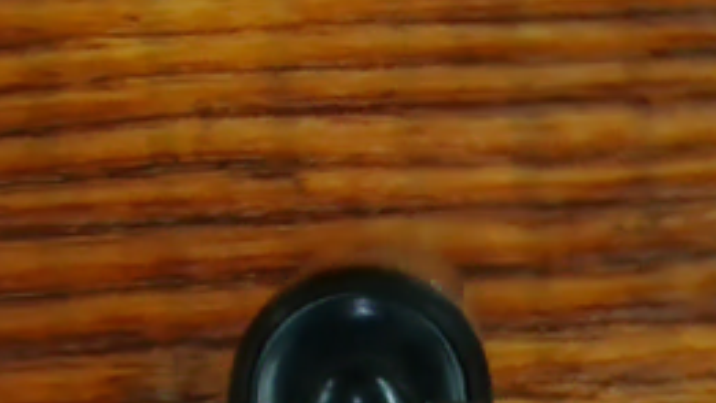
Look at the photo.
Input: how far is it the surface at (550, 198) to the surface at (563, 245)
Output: 1.6 centimeters
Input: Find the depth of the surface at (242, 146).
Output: 41.3 centimeters
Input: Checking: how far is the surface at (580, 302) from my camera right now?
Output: 41.9 centimeters
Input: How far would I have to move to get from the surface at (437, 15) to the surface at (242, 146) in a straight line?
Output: 7.9 centimeters
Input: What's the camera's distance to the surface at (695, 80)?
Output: 41.5 centimeters
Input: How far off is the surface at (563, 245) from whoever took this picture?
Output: 41.8 centimeters
